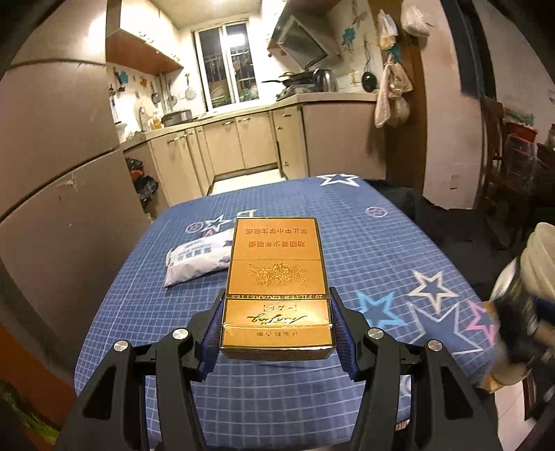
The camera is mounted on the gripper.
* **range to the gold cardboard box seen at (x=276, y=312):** 9.9 cm
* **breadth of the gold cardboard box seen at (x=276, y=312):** 5.3 cm
